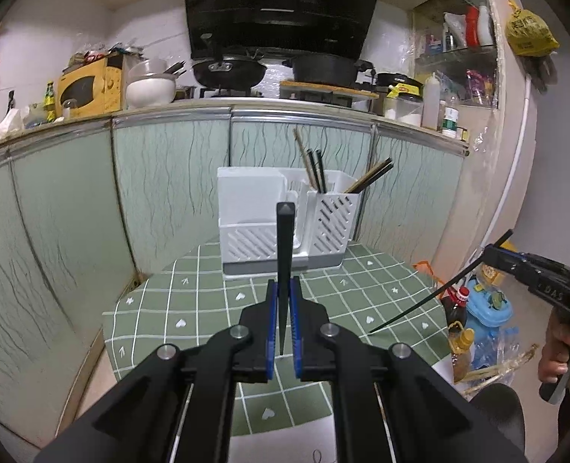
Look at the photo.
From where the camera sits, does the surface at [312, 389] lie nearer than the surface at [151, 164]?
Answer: Yes.
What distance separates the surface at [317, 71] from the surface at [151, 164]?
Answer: 723 mm.
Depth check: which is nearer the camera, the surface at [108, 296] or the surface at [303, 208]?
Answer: The surface at [303, 208].
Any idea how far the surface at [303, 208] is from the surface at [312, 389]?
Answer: 275 mm.
